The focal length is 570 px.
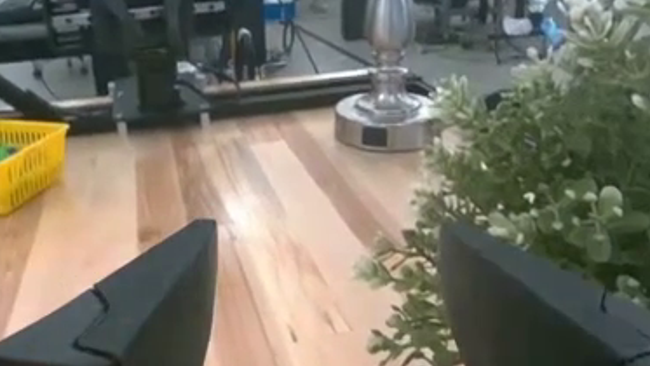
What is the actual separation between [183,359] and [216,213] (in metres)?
0.43

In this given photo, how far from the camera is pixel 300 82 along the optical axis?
84.9cm

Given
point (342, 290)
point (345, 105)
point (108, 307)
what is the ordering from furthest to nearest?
1. point (345, 105)
2. point (342, 290)
3. point (108, 307)

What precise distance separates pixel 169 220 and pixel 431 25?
4.09 metres

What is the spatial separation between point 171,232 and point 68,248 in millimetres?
84

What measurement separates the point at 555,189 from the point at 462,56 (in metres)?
4.04

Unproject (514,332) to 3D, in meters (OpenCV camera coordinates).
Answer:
(0.026, 0.021, 0.083)

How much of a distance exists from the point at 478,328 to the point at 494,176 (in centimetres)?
10.9

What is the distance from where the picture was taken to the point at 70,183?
0.57 meters

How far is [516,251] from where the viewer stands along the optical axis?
0.09m

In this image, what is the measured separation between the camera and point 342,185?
0.56 metres

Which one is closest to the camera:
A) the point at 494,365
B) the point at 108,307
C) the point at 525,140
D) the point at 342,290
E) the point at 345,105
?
the point at 108,307

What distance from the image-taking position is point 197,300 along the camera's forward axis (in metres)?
0.09

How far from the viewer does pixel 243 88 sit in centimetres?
83.4

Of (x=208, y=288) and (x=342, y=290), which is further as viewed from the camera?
(x=342, y=290)

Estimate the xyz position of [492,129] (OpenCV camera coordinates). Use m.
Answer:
(0.056, -0.018, 0.196)

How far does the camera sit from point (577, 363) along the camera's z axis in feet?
0.23

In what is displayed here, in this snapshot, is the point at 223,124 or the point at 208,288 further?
the point at 223,124

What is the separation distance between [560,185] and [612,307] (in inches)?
4.61

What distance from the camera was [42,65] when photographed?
112.8 centimetres

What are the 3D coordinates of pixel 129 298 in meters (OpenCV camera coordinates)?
(-0.025, 0.015, 0.071)

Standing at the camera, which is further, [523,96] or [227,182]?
[227,182]

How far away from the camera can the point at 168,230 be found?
18.97 inches
